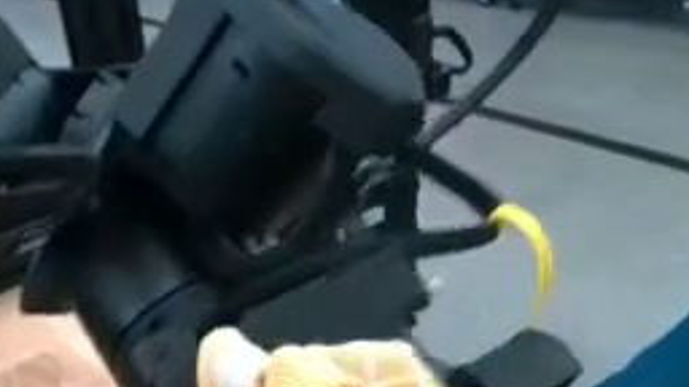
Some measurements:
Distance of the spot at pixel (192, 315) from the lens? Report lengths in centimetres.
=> 25.0 centimetres
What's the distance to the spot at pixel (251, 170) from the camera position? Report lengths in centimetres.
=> 25.1 centimetres
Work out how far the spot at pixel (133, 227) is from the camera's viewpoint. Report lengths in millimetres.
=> 269 millimetres
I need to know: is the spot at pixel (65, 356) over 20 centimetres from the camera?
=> yes
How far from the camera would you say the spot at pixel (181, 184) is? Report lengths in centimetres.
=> 25.4 centimetres
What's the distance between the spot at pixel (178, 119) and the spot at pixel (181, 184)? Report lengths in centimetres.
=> 1.9 centimetres
